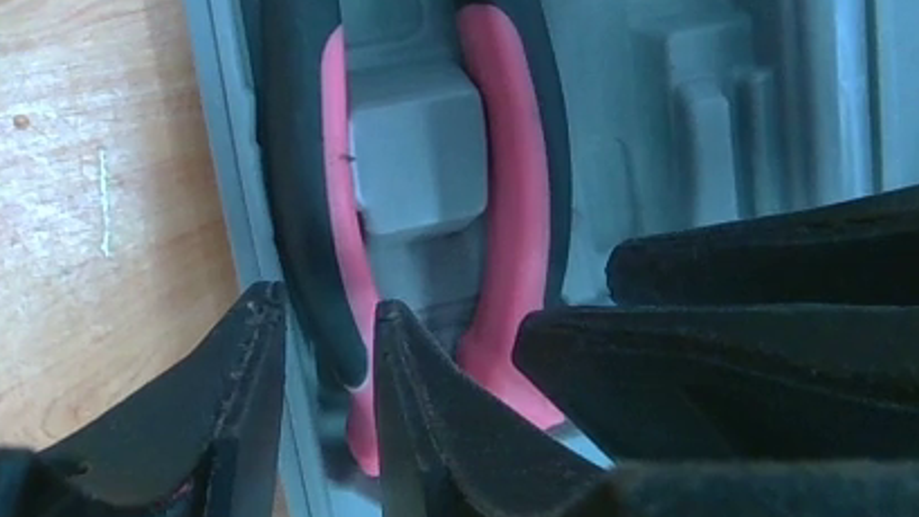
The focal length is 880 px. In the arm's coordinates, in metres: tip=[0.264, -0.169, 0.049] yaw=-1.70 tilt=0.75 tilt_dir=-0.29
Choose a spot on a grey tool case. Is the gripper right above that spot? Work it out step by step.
Grey tool case: pixel (783, 37)
Spot straight below the gripper: (320, 300)
Offset right in the image ≈ 0.093 m
Offset up in the image ≈ 0.049 m
Image right, in the arm's axes = (cos(yaw), sin(yaw)) = (cos(-1.70), sin(-1.70)) = (-0.129, -0.992)
Image up, in the arm's axes = (-sin(yaw), cos(yaw)) = (0.992, -0.129)
Move = offset right · image right + offset up · image up = 0.093 · (-0.129, -0.992) + 0.049 · (0.992, -0.129) = (0.037, -0.099) m
Target = tip + move = (0.264, -0.169) + (0.037, -0.099) = (0.301, -0.268) m
Length of the move = √(0.037² + (-0.099)²) = 0.106 m
Lined up (within 0.02 m)? 0.106 ≥ 0.02, so no
